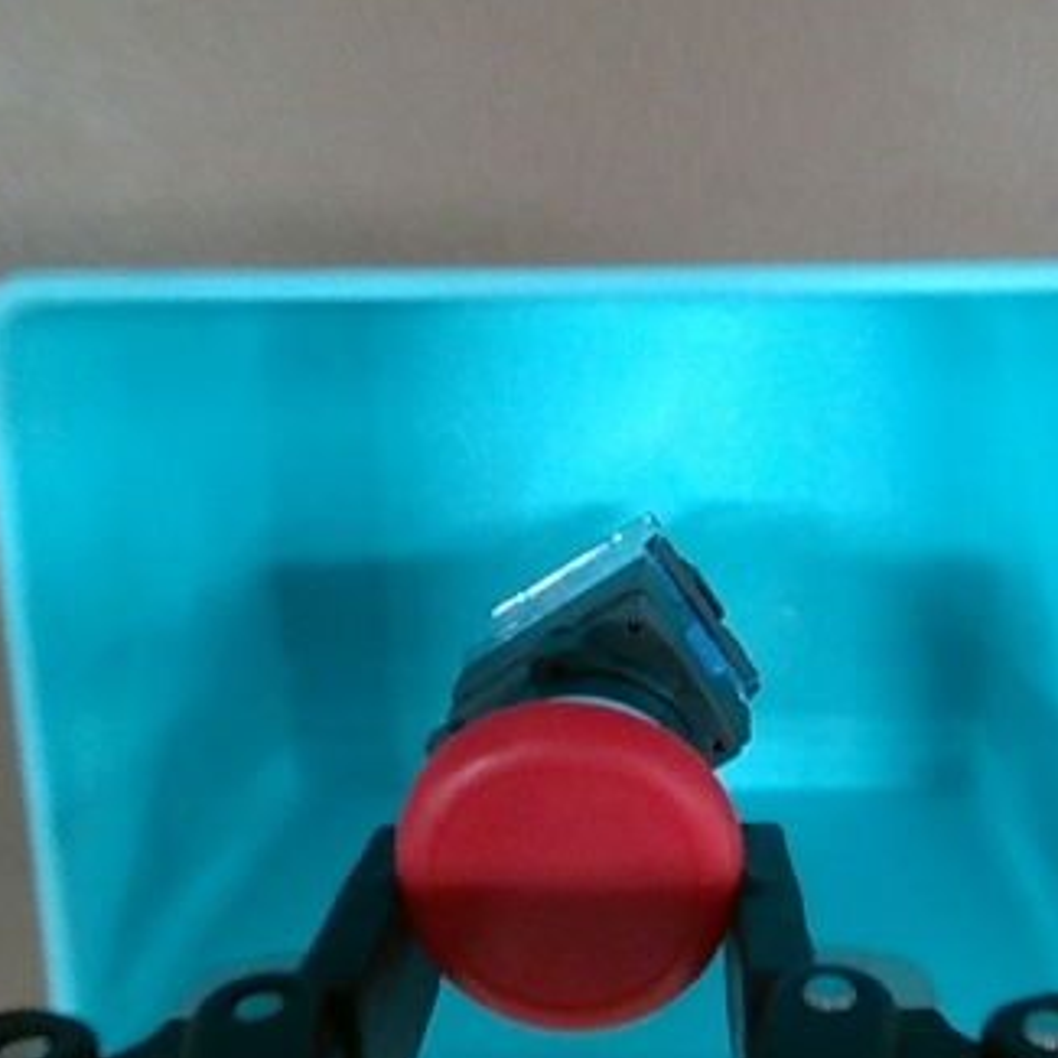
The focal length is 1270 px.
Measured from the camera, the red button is 13.6 cm away.
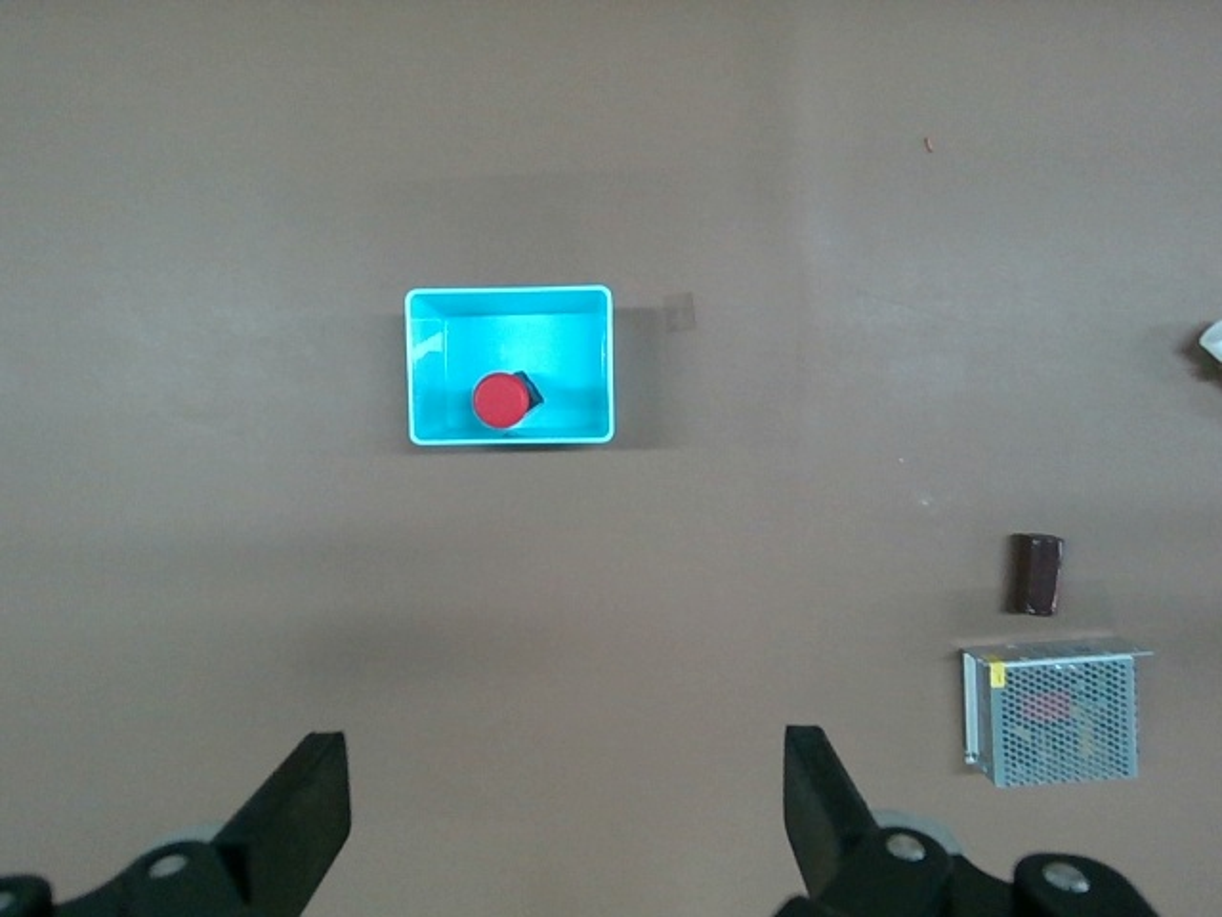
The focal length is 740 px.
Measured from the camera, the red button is 50.8 cm away.
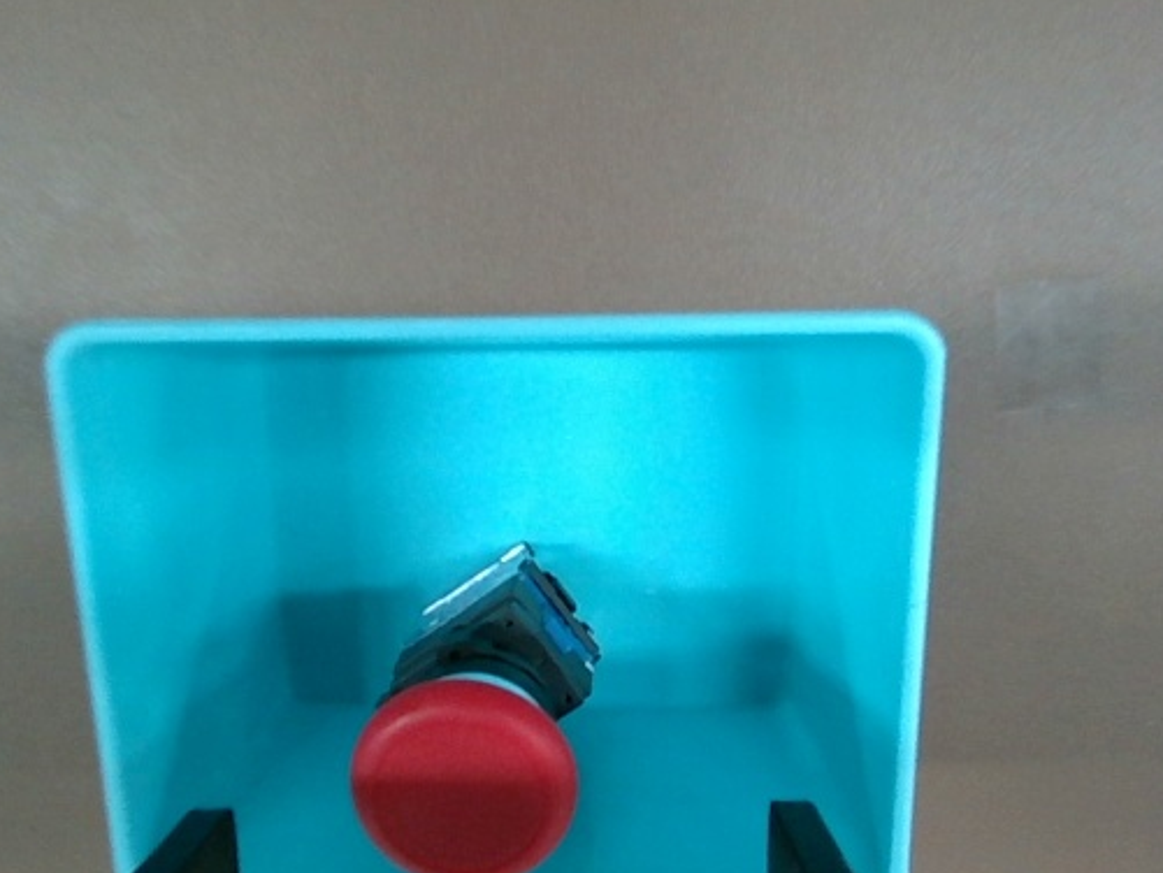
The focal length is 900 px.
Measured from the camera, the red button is 14.5 cm away.
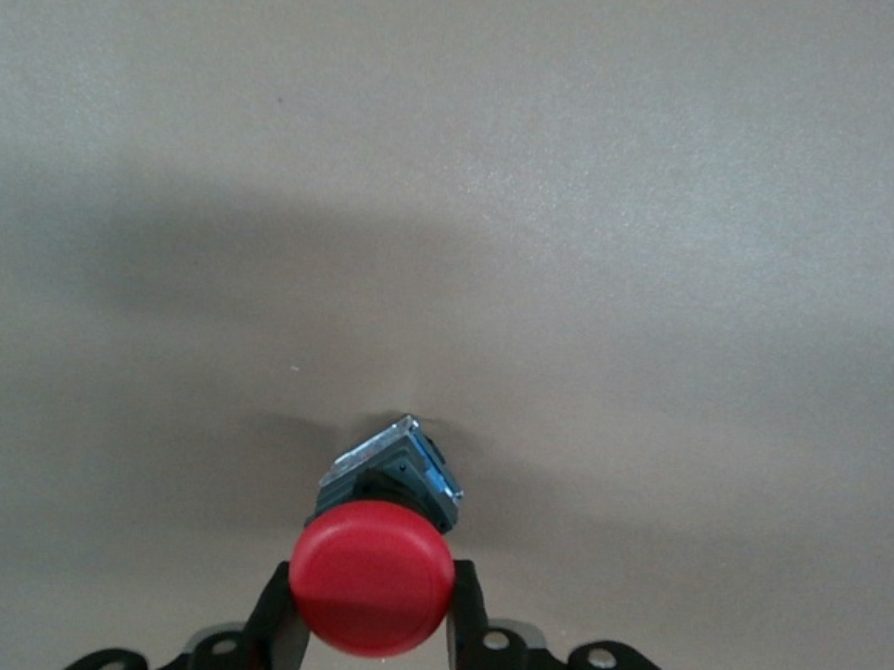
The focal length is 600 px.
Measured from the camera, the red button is 13.4 cm away.
